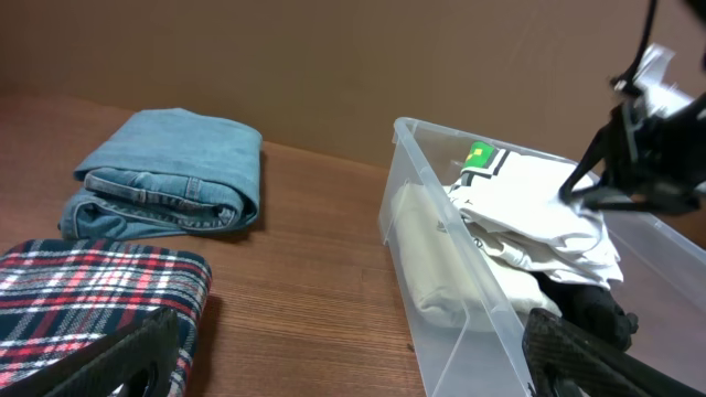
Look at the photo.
Input: Is the dark garment at pixel 587,303 located at the right of the gripper, in this picture? Format: JSON
Output: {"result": true}
Input: How far past the fingertips, in the pointing direction, is the dark garment at pixel 587,303? Report lengths in cm. Format: JSON
Output: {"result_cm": 16.7}
Input: In the photo, does the white garment at pixel 437,277 appear to the left of the hand? Format: JSON
Output: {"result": false}
Input: Relative to where the hand is now, is the plaid cloth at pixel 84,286 left or right? Format: JSON
Output: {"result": "left"}
